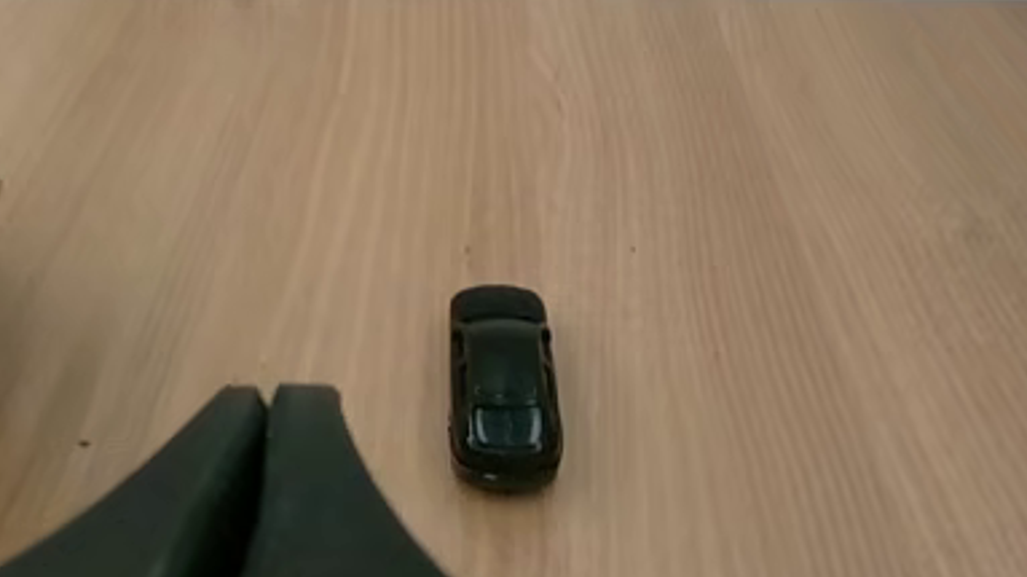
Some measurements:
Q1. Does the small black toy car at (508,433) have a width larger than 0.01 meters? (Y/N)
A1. Y.

